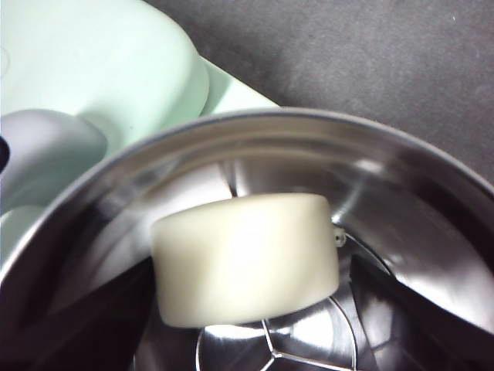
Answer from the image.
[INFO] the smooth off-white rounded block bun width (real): 35 millimetres
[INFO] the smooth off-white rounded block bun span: 56 millimetres
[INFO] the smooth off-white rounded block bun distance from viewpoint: 97 millimetres
